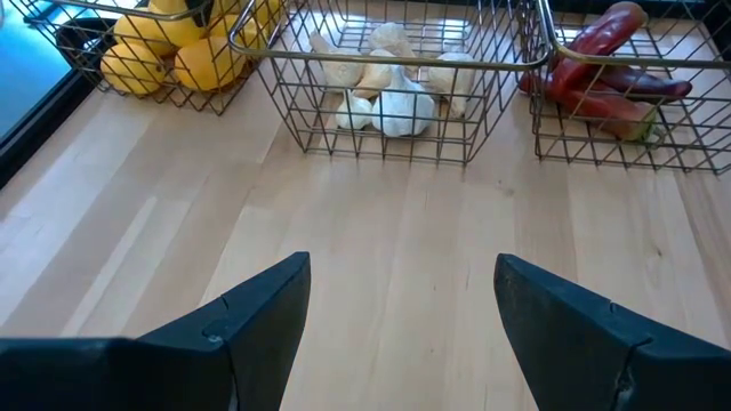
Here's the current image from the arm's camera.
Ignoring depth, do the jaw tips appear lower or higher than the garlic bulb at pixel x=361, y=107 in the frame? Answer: The jaw tips are lower in the frame.
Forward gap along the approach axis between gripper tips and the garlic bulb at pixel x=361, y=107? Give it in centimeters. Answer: 27.0 centimeters ahead.
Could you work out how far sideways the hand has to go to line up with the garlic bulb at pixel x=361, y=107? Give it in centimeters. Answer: I'd say 1.8 centimeters left.
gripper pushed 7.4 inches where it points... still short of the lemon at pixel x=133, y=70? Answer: yes
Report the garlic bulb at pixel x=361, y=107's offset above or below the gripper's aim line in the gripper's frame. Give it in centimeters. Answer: Shift 2.5 centimeters up.
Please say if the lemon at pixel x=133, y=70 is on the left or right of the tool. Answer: Left for the lemon at pixel x=133, y=70.
